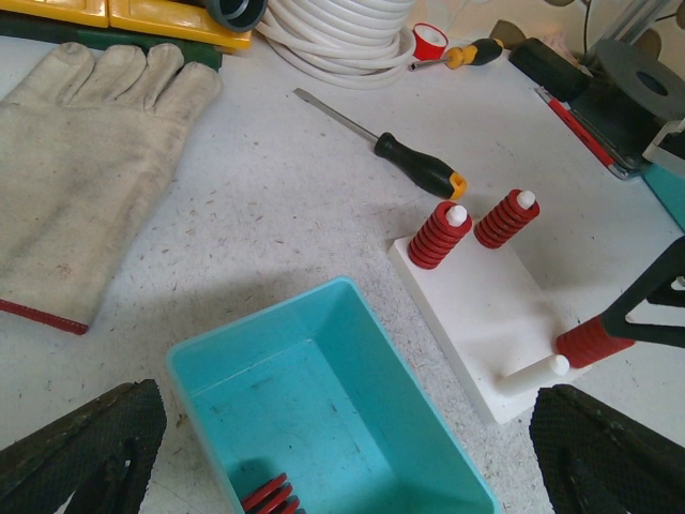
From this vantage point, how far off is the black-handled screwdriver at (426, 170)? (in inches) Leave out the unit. 15.7
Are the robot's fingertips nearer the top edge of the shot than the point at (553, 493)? yes
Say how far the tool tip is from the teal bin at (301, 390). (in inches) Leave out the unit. 7.2
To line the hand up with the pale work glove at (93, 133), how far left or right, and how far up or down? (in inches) 7.3 to the left, 1.1 up
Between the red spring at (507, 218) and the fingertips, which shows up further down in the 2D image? the fingertips
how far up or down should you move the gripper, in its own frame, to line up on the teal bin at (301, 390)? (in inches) 4.7 down
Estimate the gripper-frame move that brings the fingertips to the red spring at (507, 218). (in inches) 5.1 to the right, 1.9 down, 10.4 forward
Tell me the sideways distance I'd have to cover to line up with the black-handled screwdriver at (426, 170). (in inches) 2.7 to the right
